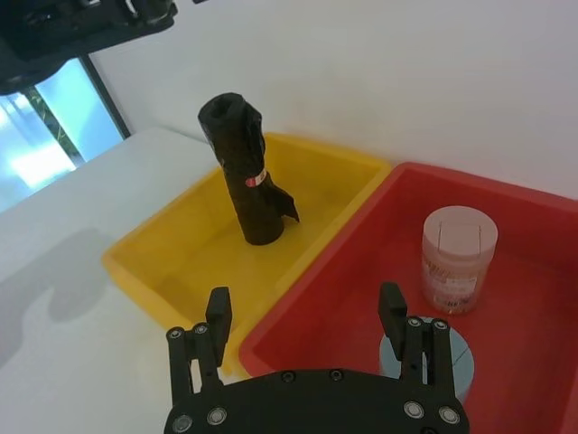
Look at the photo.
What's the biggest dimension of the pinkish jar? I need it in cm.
8.6
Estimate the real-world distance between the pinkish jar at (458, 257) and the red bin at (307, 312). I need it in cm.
11.5
